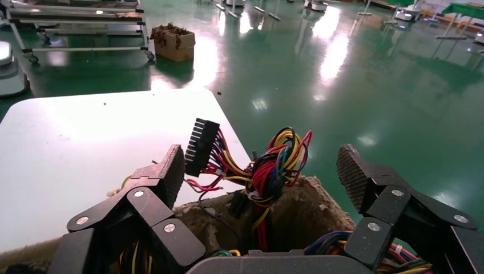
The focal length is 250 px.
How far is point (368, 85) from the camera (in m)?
2.932
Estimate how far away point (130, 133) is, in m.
0.652
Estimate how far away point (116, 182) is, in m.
0.521
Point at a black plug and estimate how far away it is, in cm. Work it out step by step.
Location: (201, 145)
Opposite edges: (188, 144), (211, 151)
Size in pixels = sqrt((211 - 188)**2 + (151 - 144)**2) = 24 px
Actual size ~ 2.1 cm
Depth = focal length * actual size / size in pixels = 250 * 2.1 / 24 = 21.9 cm
